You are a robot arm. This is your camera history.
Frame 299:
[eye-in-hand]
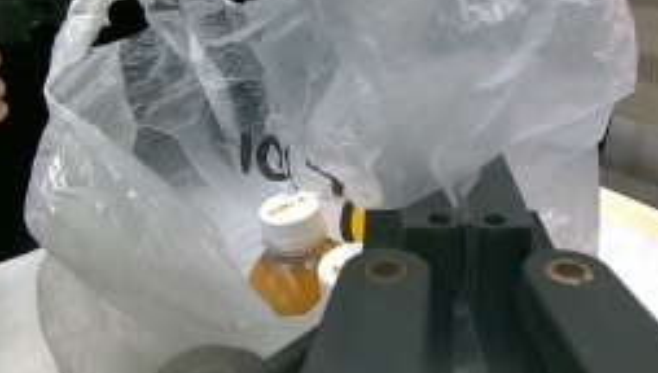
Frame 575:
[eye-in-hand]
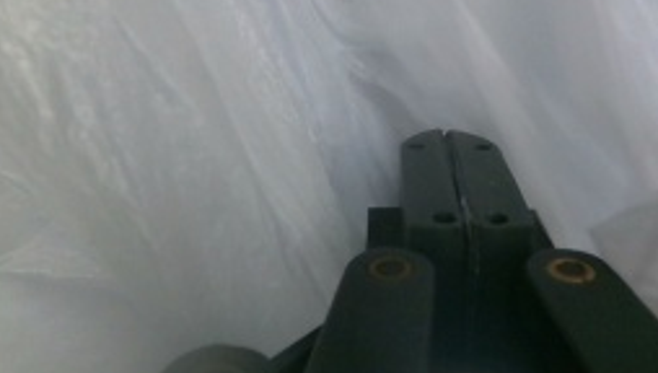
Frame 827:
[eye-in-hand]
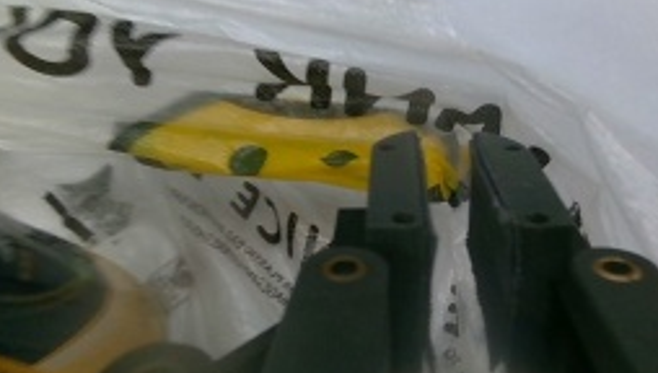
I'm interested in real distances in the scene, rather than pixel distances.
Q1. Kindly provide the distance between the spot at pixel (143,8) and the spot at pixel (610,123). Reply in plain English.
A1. A straight line from the spot at pixel (143,8) to the spot at pixel (610,123) would be 8.2in long.

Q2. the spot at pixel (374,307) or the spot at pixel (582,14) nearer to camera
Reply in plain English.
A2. From the camera's viewpoint, the closer of the spot at pixel (374,307) and the spot at pixel (582,14) is the spot at pixel (374,307).

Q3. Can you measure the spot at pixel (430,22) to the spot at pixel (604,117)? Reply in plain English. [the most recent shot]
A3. The estimated distance from the spot at pixel (604,117) to the spot at pixel (430,22) is 3.1in.

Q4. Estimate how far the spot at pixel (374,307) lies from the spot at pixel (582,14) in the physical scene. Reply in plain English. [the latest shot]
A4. The spot at pixel (374,307) lies at a distance from the spot at pixel (582,14) of about 7.6in.

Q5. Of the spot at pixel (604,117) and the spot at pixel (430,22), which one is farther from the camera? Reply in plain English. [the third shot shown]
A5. Of the spot at pixel (430,22) and the spot at pixel (604,117), the one sitting further away is the spot at pixel (430,22).

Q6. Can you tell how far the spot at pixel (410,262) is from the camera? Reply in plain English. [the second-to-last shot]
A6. Relative to the camera, the spot at pixel (410,262) sits at a depth of 2.8in.

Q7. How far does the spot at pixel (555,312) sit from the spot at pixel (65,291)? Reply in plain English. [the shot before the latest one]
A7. In the real scene, the spot at pixel (65,291) and the spot at pixel (555,312) are separated by 3.6in, point to point.

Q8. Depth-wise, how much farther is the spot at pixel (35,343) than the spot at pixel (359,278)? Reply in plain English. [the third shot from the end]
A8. The front-to-back separation from the spot at pixel (359,278) back to the spot at pixel (35,343) is 16.2in.

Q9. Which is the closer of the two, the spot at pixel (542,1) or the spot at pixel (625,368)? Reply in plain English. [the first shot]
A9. Between the spot at pixel (542,1) and the spot at pixel (625,368), the lens is nearest to the spot at pixel (625,368).

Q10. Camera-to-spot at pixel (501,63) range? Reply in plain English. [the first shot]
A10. The camera sees the spot at pixel (501,63) at a depth of 3.5in.

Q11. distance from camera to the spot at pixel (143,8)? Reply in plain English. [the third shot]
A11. The range from the camera to the spot at pixel (143,8) is 10.4in.

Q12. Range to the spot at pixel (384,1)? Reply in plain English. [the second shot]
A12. The spot at pixel (384,1) lies at roughly 4.0in from the camera.

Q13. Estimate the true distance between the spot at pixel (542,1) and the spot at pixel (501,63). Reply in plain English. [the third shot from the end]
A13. Measured point to point, the spot at pixel (542,1) and the spot at pixel (501,63) are 0.5in apart.

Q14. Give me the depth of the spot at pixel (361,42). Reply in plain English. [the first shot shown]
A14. From where the picture was taken, the spot at pixel (361,42) is about 3.5in away.

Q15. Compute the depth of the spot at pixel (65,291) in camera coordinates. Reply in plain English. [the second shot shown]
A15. The distance between the lens and the spot at pixel (65,291) is 4.5in.

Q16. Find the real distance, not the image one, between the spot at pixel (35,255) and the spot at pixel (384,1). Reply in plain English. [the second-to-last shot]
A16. The direct distance between the spot at pixel (35,255) and the spot at pixel (384,1) works out to 3.2in.

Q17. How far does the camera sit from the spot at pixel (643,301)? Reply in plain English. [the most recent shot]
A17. The scene depth at the spot at pixel (643,301) is 2.5in.

